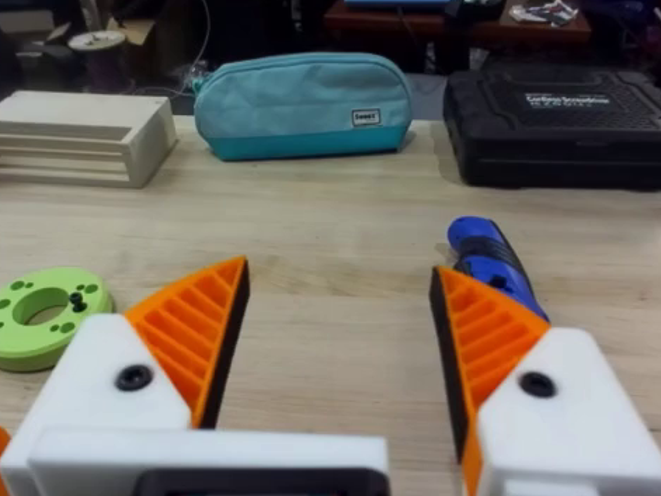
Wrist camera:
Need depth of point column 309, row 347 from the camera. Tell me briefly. Approximately 36.6 cm.
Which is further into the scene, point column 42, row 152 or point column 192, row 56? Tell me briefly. The more distant is point column 192, row 56.
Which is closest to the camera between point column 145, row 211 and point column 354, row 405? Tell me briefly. Point column 354, row 405 is nearer the lens.
